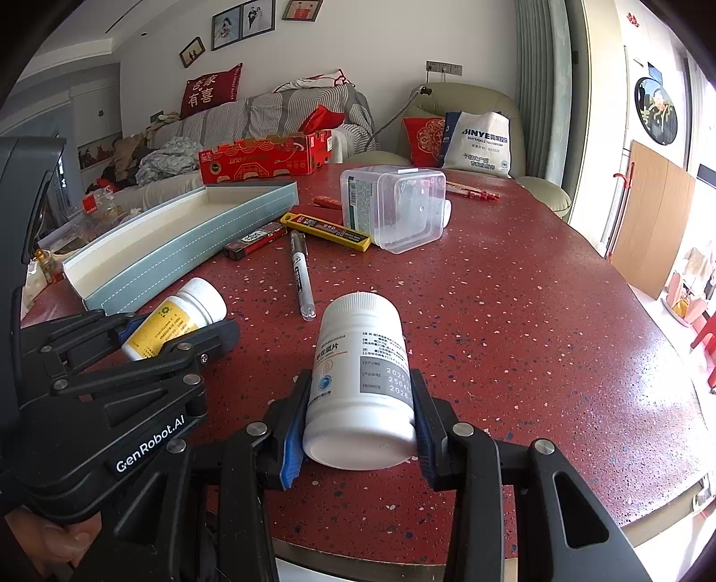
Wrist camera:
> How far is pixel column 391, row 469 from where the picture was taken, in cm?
Around 9.7 centimetres.
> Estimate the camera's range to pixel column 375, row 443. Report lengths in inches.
Around 3.1 inches.
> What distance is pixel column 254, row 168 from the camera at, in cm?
Around 54.3 centimetres.
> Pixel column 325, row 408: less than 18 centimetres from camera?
Yep.
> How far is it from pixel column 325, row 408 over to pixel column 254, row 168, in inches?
Around 24.5 inches.
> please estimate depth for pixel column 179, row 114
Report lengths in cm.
Around 170.5 centimetres.
